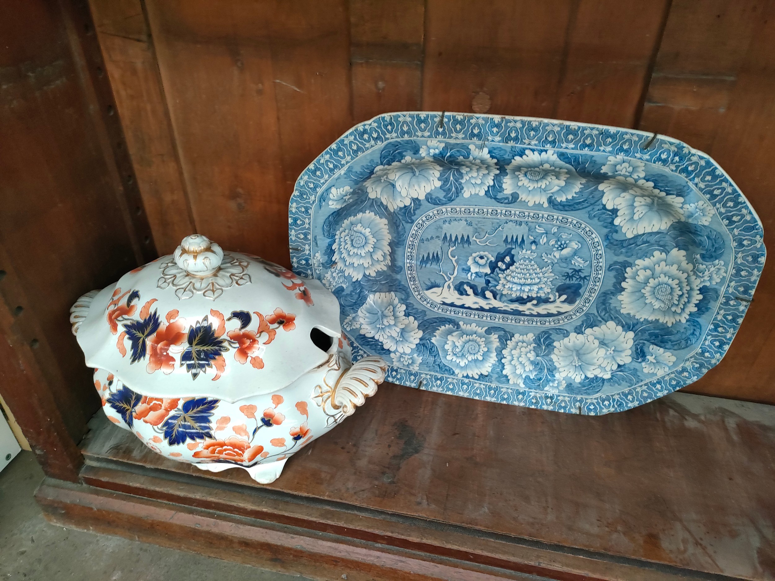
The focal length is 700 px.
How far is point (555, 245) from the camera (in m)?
0.705
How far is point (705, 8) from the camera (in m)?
0.582
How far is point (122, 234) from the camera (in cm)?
77.6
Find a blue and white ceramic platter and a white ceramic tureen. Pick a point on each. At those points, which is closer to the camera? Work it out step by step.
Blue and white ceramic platter: pixel (529, 256), depth ≈ 71.6 cm
White ceramic tureen: pixel (222, 358), depth ≈ 62.6 cm
Compare the depths: 62.6 < 71.6
Answer: white ceramic tureen
